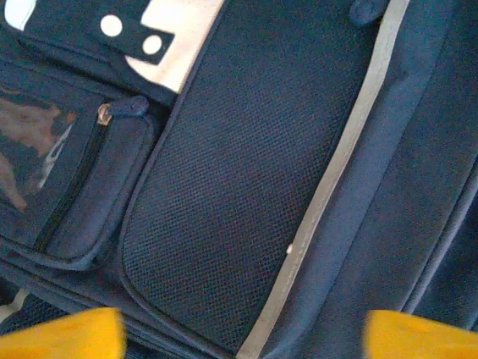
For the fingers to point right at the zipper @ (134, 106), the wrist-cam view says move up.
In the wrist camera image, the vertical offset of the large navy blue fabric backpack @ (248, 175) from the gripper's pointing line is 0.4 centimetres up.
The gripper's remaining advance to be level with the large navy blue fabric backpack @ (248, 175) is 10.5 centimetres.
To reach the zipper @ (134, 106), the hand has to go left.
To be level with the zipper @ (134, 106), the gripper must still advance 15.0 centimetres.
